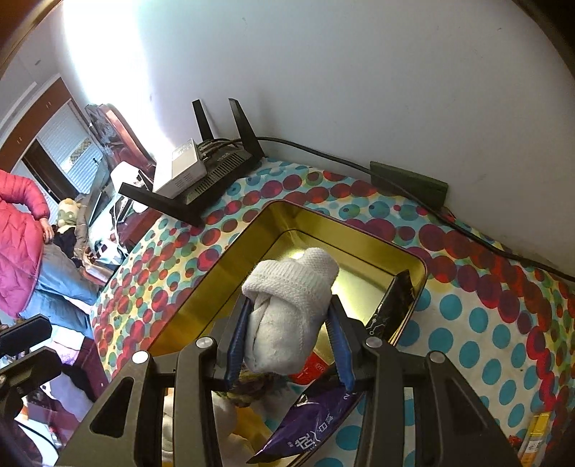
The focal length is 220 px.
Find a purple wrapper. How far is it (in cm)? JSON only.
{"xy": [313, 428], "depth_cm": 9.8}
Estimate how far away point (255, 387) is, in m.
0.115
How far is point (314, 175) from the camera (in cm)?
28.5
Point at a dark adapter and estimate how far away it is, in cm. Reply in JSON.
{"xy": [410, 183], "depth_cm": 21.7}
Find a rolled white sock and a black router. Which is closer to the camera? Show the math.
Rolled white sock: pixel (291, 309), depth ≈ 9.6 cm
Black router: pixel (216, 169), depth ≈ 31.5 cm
Comparison: 9.6 < 31.5
Answer: rolled white sock
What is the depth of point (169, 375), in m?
0.061
